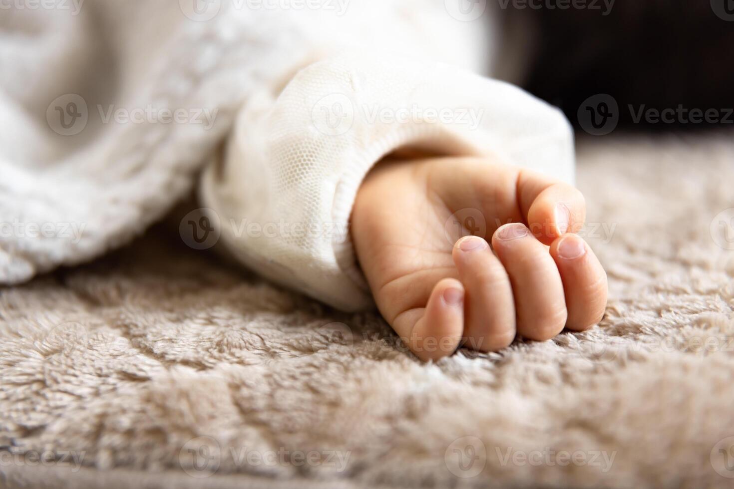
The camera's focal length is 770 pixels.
Q1. In this picture, how far from the camera is the white knit sleeve?
[A] 12.1 cm
[B] 19.1 cm
A1. B

Q2. Work out whether pixel <118, 27> or pixel <283, 145> is the more distant one.
[A] pixel <118, 27>
[B] pixel <283, 145>
A2. A

Q3. How much distance separates the camera from pixel <438, 195>?
[A] 49.5 cm
[B] 30.7 cm
[C] 11.8 cm
[D] 19.0 cm
A3. D

Q4. How far into the scene is pixel <198, 94>, counting from the camera?
[A] 102.5 cm
[B] 21.8 cm
[C] 47.3 cm
A4. B

Q5. Now find how far pixel <283, 145> is from the white knit sleeve near <342, 145>.
A5. 1.7 cm

Q6. Estimate the real-world distance between pixel <118, 27> and pixel <198, 94>.
[A] 5.1 cm
[B] 3.6 cm
A6. A

